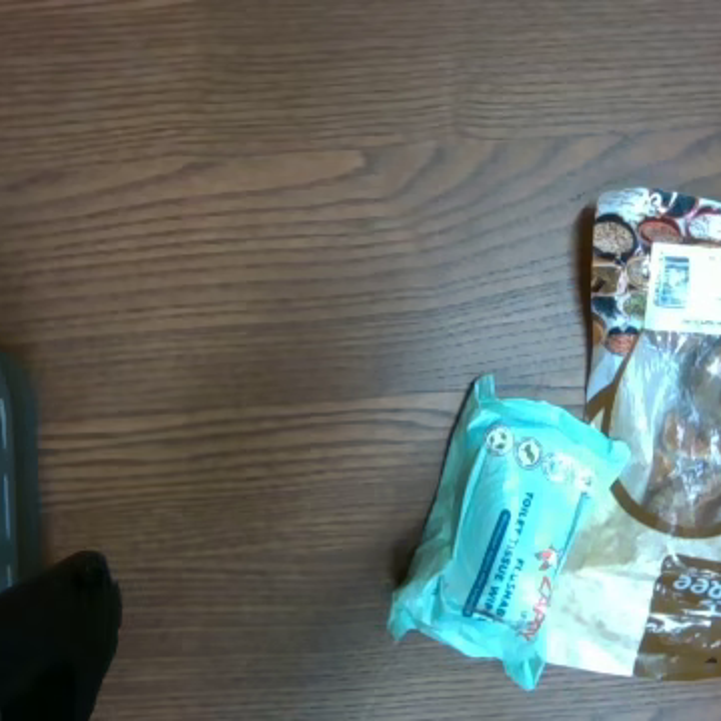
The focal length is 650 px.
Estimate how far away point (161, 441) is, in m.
0.312
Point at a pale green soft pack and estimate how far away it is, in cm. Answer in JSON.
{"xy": [529, 461], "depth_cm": 29.1}
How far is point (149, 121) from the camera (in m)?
0.319
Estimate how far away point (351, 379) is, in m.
0.317
